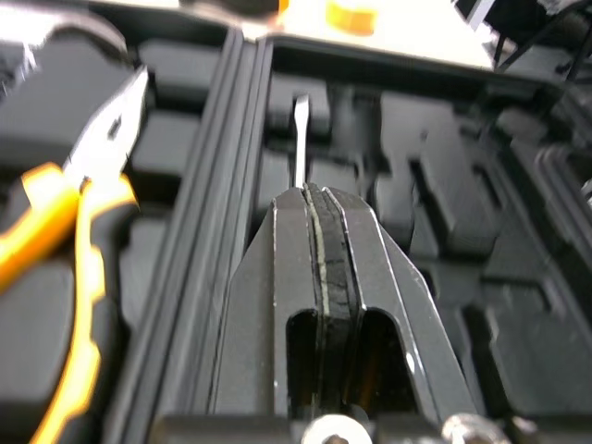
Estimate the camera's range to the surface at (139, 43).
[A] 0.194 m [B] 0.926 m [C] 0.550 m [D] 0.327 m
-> [A]
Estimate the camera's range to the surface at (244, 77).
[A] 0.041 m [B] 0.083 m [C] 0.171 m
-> [C]
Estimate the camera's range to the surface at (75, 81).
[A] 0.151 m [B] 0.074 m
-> [A]
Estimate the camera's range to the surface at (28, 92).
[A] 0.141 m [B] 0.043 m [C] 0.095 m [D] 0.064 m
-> [A]
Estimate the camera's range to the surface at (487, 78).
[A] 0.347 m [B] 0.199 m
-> [B]
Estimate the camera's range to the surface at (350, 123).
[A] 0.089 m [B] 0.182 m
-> [B]
